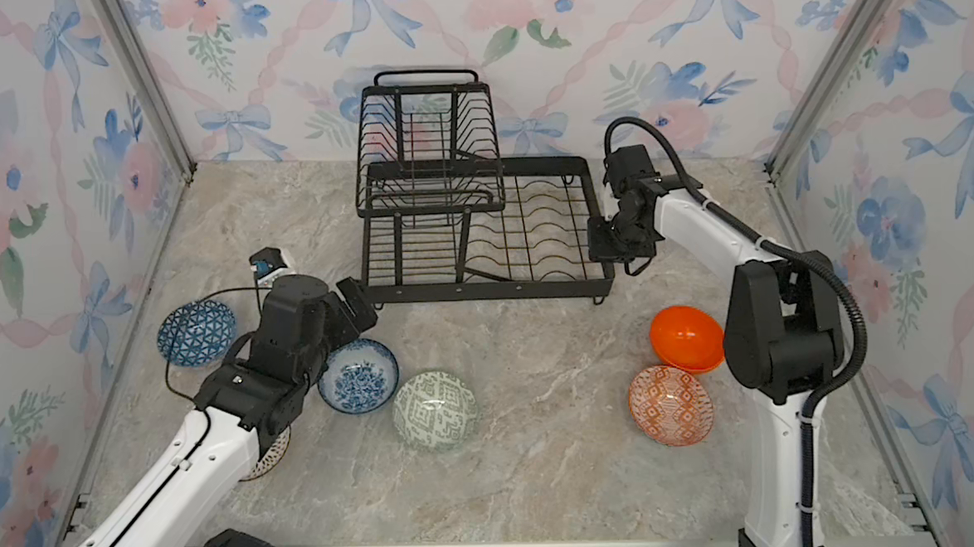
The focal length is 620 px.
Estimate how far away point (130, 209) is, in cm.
107.3
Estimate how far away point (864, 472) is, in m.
0.860
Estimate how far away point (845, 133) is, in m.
1.063
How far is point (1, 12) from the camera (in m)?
0.759
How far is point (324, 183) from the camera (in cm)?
120.5
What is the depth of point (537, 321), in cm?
100.9
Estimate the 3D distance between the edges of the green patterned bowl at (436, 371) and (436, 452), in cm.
11.0
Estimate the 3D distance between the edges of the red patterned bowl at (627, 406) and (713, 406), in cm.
11.8
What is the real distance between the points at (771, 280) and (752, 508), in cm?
26.6
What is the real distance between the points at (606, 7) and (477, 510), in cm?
78.7
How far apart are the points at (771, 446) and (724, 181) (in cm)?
70.0
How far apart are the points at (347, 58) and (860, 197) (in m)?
0.890
